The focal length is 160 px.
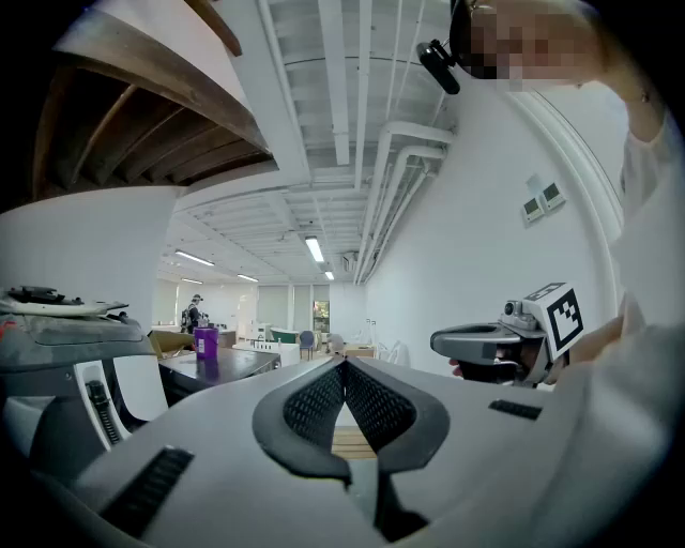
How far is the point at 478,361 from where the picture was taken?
13.7cm

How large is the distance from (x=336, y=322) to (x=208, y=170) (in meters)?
4.237

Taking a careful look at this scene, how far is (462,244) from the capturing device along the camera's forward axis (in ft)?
3.042

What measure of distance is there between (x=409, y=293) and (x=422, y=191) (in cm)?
121.5

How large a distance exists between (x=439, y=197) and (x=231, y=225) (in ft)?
10.224

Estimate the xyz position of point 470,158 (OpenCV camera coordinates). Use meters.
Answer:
(0.785, -0.722, 0.702)

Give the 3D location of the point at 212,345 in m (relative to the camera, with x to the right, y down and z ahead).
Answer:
(-0.816, 0.435, 0.797)

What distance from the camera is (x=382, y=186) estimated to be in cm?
144.1

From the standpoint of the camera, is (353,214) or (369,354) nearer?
(353,214)

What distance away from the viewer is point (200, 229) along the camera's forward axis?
7.264 ft

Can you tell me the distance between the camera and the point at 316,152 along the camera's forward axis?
4.361ft

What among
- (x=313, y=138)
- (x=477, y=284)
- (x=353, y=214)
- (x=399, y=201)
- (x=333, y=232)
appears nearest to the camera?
(x=477, y=284)

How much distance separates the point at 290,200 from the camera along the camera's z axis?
6.685 feet

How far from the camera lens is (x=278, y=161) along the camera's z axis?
1149mm

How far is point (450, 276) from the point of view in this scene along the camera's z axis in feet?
3.593

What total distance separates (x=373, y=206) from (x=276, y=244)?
2.557 metres

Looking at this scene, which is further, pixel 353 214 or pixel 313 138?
pixel 353 214
